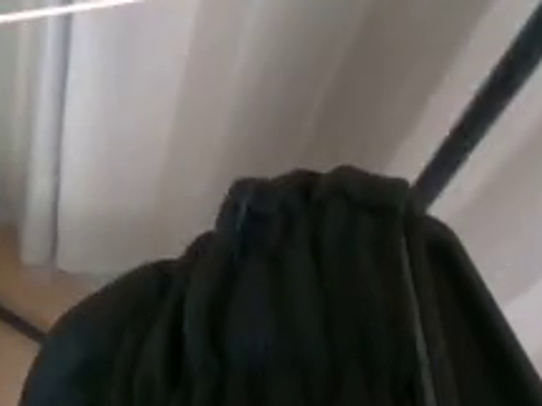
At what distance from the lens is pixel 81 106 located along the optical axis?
1088mm

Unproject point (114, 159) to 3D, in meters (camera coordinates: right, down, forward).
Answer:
(-0.220, -0.061, 1.185)

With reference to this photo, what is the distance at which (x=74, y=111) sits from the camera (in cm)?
109.8

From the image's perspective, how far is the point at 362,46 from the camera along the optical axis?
0.88 m

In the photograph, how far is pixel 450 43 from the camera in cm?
76.5

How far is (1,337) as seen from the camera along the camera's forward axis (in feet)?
4.48

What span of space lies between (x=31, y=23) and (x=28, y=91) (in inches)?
5.47

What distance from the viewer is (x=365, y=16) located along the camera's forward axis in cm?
85.9

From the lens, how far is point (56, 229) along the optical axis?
4.463ft

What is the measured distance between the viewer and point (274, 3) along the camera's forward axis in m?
0.85

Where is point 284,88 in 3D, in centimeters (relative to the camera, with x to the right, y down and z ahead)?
(1.9, -13.1, 95.8)

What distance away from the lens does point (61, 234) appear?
1.36 metres

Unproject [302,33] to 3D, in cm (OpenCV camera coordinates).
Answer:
(3.6, -17.9, 88.6)
